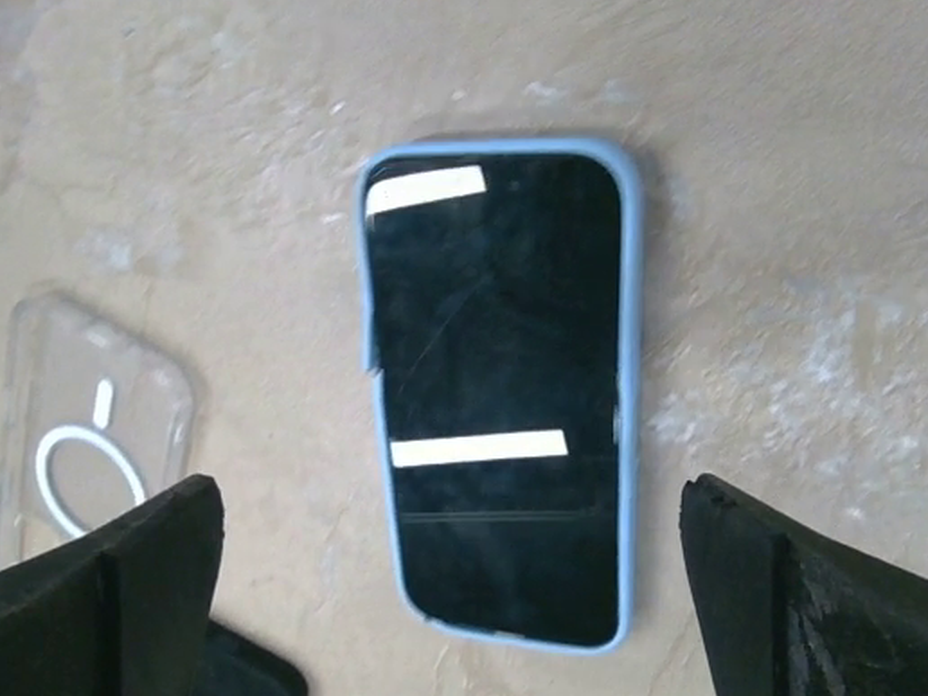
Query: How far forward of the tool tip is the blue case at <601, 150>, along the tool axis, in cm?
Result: 8.1 centimeters
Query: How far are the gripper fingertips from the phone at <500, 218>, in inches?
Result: 3.2 inches
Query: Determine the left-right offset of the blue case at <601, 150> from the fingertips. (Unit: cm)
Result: 3.5 centimeters to the right
